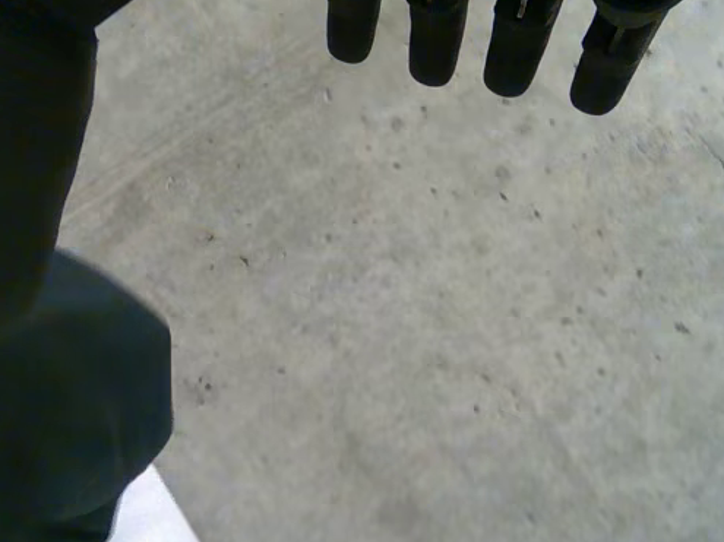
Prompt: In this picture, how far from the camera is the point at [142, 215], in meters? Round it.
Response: That's 0.53 meters.

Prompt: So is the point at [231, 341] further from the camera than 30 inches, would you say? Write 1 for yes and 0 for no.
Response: 0

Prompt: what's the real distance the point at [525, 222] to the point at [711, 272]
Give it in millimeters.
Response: Close to 161 millimeters.

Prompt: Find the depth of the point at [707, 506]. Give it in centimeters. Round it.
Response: 48 centimeters from the camera.

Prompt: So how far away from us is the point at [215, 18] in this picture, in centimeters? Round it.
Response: Around 56 centimeters.

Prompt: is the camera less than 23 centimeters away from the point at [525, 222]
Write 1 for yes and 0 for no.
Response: 0

